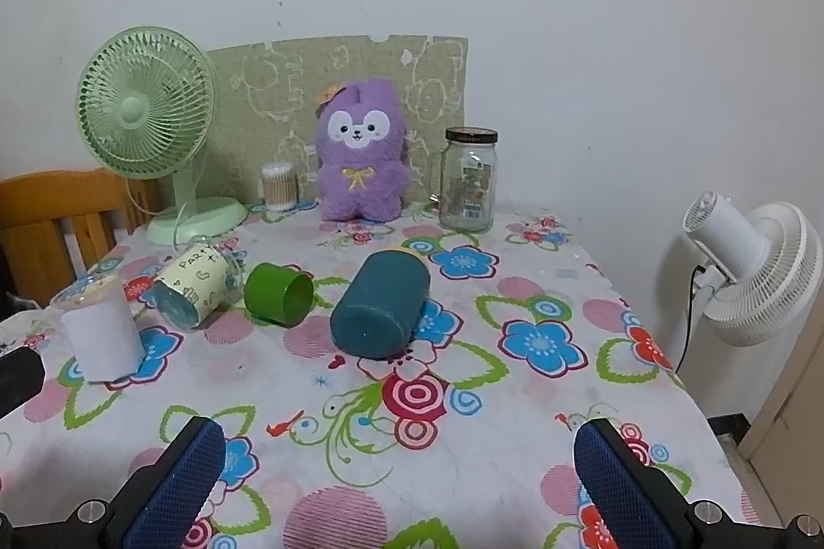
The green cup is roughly 6.6 cm across.
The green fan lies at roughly 41.0 cm from the camera.
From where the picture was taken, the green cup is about 35.7 cm away.
